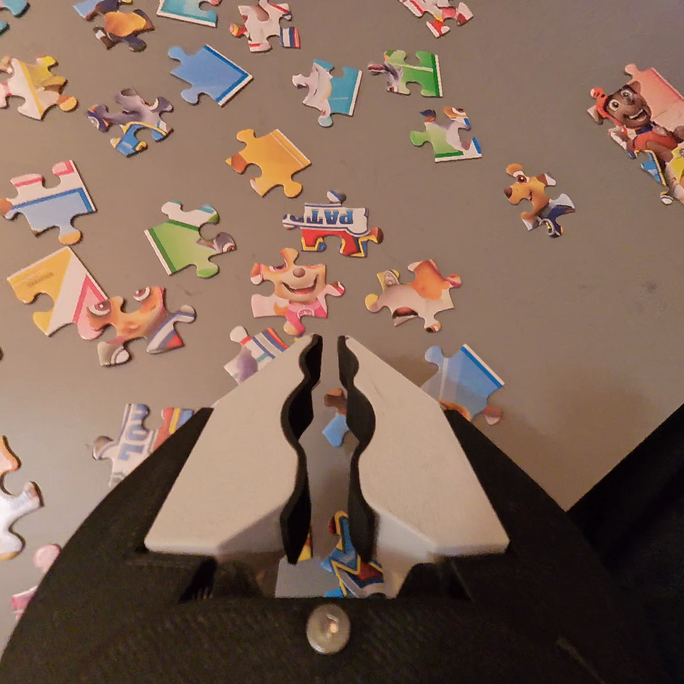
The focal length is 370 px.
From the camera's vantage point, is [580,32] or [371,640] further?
[580,32]

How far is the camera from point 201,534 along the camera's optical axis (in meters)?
0.062

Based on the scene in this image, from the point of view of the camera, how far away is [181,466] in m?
0.076

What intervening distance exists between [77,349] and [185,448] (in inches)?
5.63

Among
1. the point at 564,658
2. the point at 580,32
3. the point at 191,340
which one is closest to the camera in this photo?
the point at 564,658

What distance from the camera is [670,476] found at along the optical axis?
21.7 cm

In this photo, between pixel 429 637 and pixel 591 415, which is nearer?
pixel 429 637

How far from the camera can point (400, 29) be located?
28.5 cm

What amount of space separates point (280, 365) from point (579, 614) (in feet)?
0.287

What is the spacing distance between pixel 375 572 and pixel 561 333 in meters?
0.170

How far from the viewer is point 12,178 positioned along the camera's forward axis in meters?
0.209

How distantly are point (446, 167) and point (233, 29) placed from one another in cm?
16.7

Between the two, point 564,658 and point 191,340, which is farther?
point 191,340

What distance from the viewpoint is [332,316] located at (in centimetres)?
20.8

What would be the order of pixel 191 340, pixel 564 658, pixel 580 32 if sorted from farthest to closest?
pixel 580 32 > pixel 191 340 > pixel 564 658

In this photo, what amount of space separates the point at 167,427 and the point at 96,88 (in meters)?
0.211

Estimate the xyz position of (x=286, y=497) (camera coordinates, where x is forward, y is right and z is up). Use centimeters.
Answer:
(7.0, -1.1, -3.1)

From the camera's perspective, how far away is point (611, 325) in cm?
23.0

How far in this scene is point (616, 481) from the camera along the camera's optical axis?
0.220 m

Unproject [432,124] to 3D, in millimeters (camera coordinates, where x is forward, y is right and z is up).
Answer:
(261, 59, 141)

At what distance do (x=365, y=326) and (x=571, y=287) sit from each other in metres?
0.132

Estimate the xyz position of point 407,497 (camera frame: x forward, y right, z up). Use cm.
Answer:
(7.0, 1.3, -3.1)

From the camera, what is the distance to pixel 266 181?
0.229 metres
